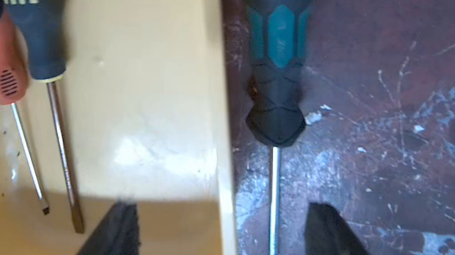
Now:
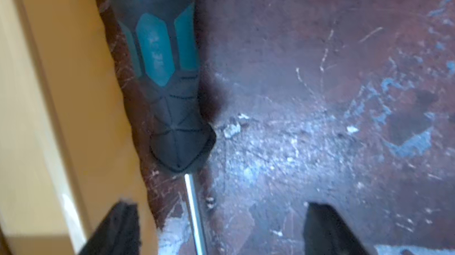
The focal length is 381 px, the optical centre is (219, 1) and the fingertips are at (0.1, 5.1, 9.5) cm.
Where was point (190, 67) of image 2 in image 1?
[301, 56]
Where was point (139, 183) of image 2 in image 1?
[228, 154]
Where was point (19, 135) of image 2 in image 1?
[116, 101]
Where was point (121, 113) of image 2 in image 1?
[225, 90]
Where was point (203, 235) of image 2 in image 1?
[276, 209]
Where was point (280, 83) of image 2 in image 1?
[362, 82]
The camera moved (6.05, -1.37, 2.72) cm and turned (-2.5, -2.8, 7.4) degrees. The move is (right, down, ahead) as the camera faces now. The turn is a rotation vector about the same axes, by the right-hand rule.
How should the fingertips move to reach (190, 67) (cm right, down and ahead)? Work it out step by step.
Match in image 1: (301, 56)
Lens distortion: small
Corrected for the turn = (301, 56) rotated by (2.5, 2.8, -7.4) degrees = (326, 27)
Disparity in x = 326 - 190 = 136 px
Pixels from centre = 326 - 219 = 107 px
Depth = (focal length · move right - pixels from centre · move ahead) / disparity = (381 · 6.05 - 107 · 2.72) / 136 = (2305.05 - 291.04) / 136 = 2014.01 / 136 = 14.8 cm
Right of the camera ≈ -1.1 cm
Down from the camera ≈ 2.4 cm
Offset = (right, down, depth) - fingertips = (-1.1, 2.4, 14.8) - (0.1, 5.1, 9.5) = (-1.2, -2.7, 5.3) cm
Between the fingers? no
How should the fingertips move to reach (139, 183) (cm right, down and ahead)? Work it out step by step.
Match in image 1: (228, 154)
Lens distortion: small
Corrected for the turn = (228, 154) rotated by (2.5, 2.8, -7.4) degrees = (265, 132)
Disparity in x = 265 - 139 = 126 px
Pixels from centre = 265 - 219 = 46 px
Depth = (focal length · move right - pixels from centre · move ahead) / disparity = (381 · 6.05 - 46 · 2.72) / 126 = (2305.05 - 125.12) / 126 = 2179.93 / 126 = 17.3 cm
Right of the camera ≈ -3.6 cm
Down from the camera ≈ 7.8 cm
Offset = (right, down, depth) - fingertips = (-3.6, 7.8, 17.3) - (0.1, 5.1, 9.5) = (-3.7, 2.7, 7.8) cm
Between the fingers? no
